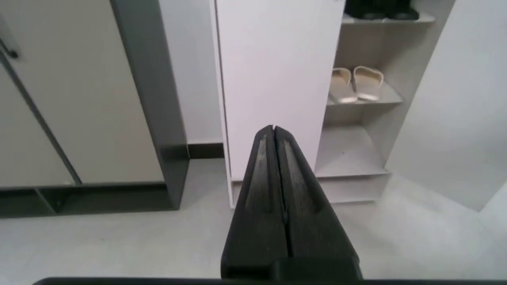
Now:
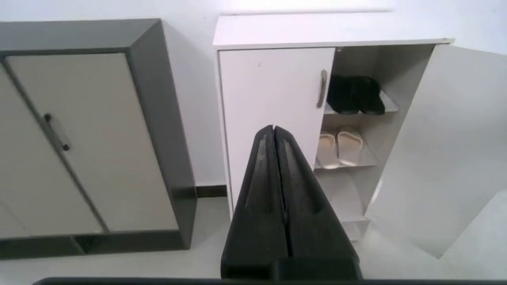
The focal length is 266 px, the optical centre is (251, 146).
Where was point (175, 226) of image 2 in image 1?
[160, 177]
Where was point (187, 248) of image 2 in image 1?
[176, 208]
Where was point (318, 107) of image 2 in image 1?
out of view
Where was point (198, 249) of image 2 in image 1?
[189, 210]
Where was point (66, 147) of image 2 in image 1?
[14, 54]
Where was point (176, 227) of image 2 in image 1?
[161, 179]
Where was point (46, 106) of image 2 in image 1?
out of view
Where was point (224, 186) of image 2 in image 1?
[221, 144]
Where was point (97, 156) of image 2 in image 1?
[56, 69]
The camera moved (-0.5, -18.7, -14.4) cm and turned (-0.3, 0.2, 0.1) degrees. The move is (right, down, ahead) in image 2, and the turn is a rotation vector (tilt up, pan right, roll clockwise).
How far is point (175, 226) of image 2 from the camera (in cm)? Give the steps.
Same point in image 1: (160, 177)
Lens distortion: small
Corrected for the turn = (160, 177) rotated by (0.3, -0.2, -0.1) degrees = (159, 176)
Parallax in y = 176 - 226 = -50 px
Pixels from centre = 176 - 146 = 30 px
Depth = (focal length * move down - pixels from centre * move ahead) / parallax = (266 * (-18.7) - 30 * (-14.4)) / (-50) = (-4974.2 - (-432)) / (-50) = -4542.2 / (-50) = 90.8 cm
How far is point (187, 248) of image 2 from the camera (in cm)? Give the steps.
Same point in image 1: (176, 208)
Lens distortion: small
Corrected for the turn = (176, 208) rotated by (0.3, -0.2, -0.1) degrees = (175, 207)
Parallax in y = 207 - 248 = -41 px
Pixels from centre = 207 - 146 = 61 px
Depth = (focal length * move down - pixels from centre * move ahead) / parallax = (266 * (-18.7) - 61 * (-14.4)) / (-41) = (-4974.2 - (-878.4)) / (-41) = -4095.8 / (-41) = 99.9 cm
